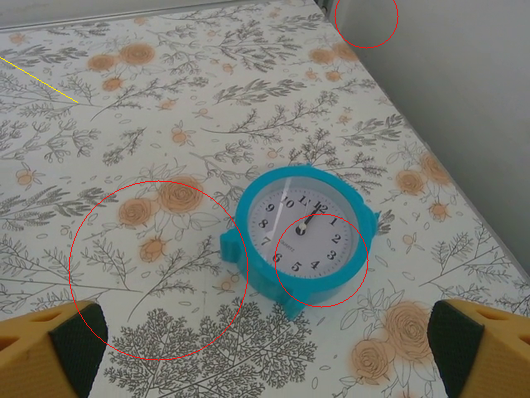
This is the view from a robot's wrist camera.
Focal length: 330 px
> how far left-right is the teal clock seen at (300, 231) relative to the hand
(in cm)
right: 2.6
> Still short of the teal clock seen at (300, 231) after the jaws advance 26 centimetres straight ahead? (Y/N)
N
